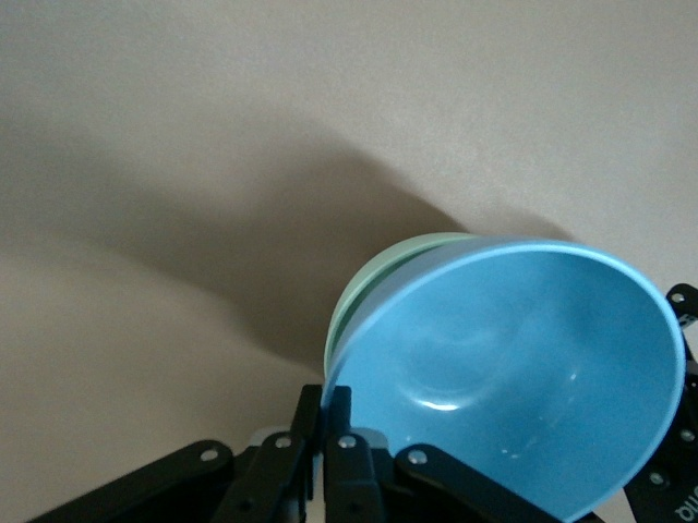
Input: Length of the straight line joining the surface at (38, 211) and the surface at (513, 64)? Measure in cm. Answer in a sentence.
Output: The distance separating the surface at (38, 211) and the surface at (513, 64) is roughly 25.8 cm.
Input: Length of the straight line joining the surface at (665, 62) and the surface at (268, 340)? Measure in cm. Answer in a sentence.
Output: The distance separating the surface at (665, 62) and the surface at (268, 340) is roughly 27.9 cm.
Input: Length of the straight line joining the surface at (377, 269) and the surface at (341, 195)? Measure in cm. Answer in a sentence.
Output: The distance separating the surface at (377, 269) and the surface at (341, 195) is roughly 5.9 cm.
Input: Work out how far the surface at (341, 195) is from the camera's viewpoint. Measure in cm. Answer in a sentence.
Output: The camera sees the surface at (341, 195) at a depth of 23.5 cm.
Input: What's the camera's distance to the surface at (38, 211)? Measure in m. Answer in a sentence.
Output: In camera coordinates, the surface at (38, 211) has a depth of 0.212 m.
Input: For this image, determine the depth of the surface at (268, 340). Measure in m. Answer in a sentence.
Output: Measured from the camera, the surface at (268, 340) is 0.258 m away.
